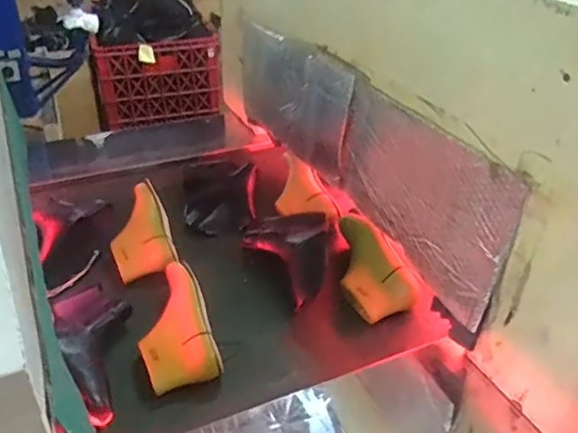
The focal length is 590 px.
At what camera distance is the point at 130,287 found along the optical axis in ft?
3.51

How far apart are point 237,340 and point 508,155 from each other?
1.777 feet

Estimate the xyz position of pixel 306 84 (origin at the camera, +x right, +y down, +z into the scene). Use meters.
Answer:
(0.036, -0.268, 1.193)

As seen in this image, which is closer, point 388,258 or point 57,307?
point 57,307

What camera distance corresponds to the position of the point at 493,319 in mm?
841

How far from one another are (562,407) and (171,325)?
568 millimetres

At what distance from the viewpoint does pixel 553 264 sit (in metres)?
0.74

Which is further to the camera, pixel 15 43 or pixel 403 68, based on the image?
pixel 15 43

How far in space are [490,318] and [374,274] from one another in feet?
0.87

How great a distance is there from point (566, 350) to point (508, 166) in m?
0.25

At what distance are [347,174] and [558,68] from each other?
49.1cm

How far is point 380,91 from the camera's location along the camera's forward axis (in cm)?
99.5

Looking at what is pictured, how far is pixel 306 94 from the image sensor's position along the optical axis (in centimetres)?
118.9

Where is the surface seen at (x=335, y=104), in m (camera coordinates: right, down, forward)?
(0.087, -0.213, 1.114)

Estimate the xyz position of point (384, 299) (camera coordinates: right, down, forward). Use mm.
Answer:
(160, 138, 986)

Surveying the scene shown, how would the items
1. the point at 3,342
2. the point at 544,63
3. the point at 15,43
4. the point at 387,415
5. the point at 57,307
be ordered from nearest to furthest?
the point at 3,342, the point at 544,63, the point at 57,307, the point at 387,415, the point at 15,43

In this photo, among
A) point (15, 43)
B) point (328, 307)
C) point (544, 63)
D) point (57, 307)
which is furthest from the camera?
point (15, 43)

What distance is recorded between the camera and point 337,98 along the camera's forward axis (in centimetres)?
110.9

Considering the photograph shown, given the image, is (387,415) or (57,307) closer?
(57,307)

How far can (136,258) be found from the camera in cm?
109.2

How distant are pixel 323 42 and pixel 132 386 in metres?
0.71

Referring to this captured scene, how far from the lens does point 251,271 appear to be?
113.0cm

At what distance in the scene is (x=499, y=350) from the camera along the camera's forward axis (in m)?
0.84
